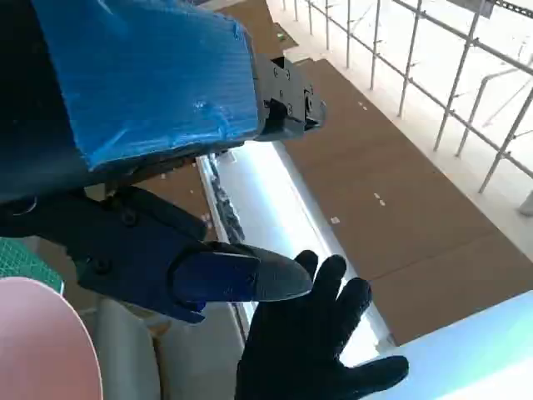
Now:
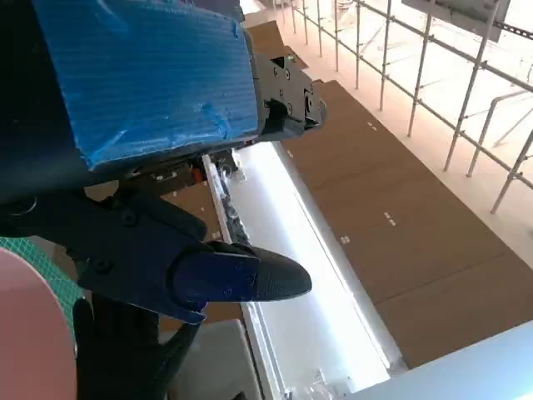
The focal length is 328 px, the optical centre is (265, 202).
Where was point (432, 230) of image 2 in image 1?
[421, 210]
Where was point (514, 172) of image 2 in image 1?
[502, 151]
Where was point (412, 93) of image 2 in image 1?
[403, 72]
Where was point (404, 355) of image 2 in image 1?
[392, 332]
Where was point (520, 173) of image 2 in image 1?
[509, 152]
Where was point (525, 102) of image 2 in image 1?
[515, 80]
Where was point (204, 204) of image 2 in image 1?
[193, 186]
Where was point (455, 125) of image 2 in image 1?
[445, 104]
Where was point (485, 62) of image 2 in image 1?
[477, 39]
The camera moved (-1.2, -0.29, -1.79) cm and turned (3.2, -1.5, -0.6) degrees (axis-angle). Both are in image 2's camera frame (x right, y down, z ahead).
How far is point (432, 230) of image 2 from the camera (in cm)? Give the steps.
In image 1: (421, 210)
Lens distortion: small
Without the rotation = (421, 210) rotated by (-3.2, 1.5, 0.6) degrees = (432, 230)
Shift in x = 432 - 432 = 0 px, too small to triangulate
Estimated depth ≈ 225.2 cm
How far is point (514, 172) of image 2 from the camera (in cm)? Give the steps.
In image 1: (502, 151)
Lens distortion: small
Without the rotation = (502, 151) rotated by (-3.2, 1.5, 0.6) degrees = (514, 171)
Shift in y = 171 - 172 = -1 px, too small to triangulate
Estimated depth ≈ 240.5 cm
